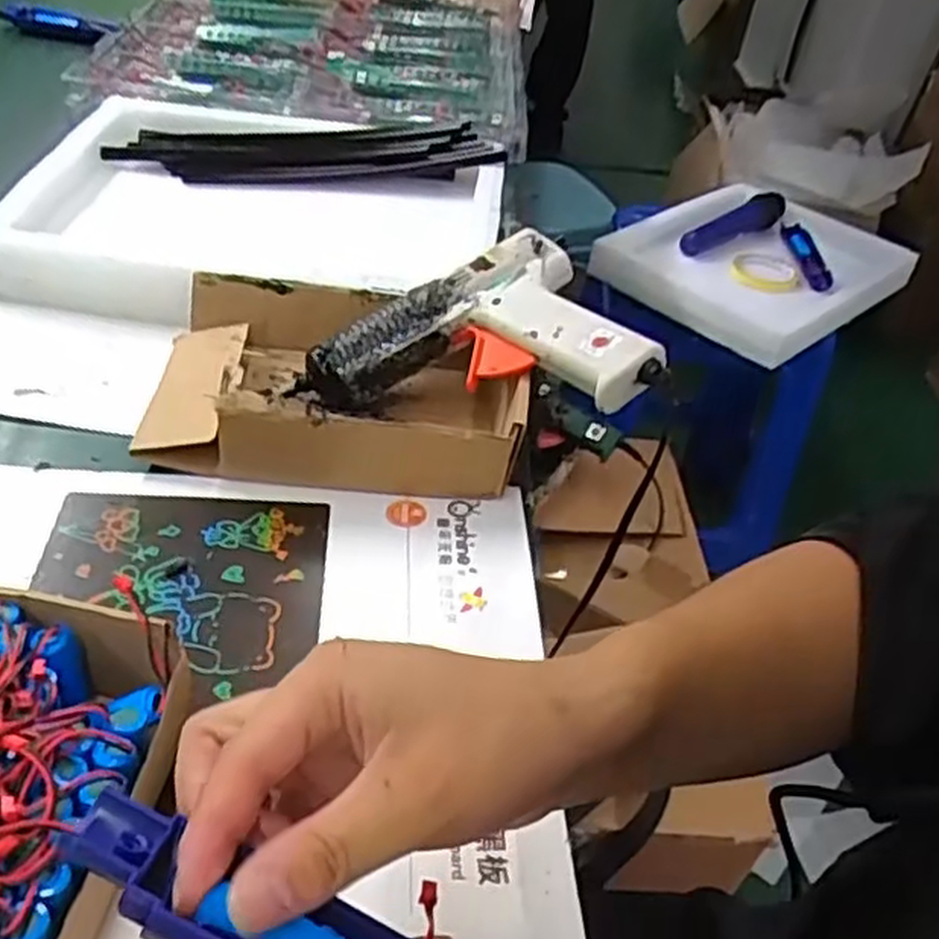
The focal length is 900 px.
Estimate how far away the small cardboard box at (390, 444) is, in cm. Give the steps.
Endpoints: (164, 369), (529, 411)
Physical size ≈ 22.5 cm
Size in pixels = √((529 − 164)² + (411 − 369)²) = 367 px
Distance = focal length × physical size ÷ size in pixels = 900 × 22.5 ÷ 367 = 55.2 cm
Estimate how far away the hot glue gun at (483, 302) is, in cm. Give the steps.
Endpoints: (308, 353), (665, 355)
Physical size ≈ 21.7 cm
Size in pixels = √((665 − 308)² + (355 − 353)²) = 357 px
Distance = focal length × physical size ÷ size in pixels = 900 × 21.7 ÷ 357 = 54.7 cm
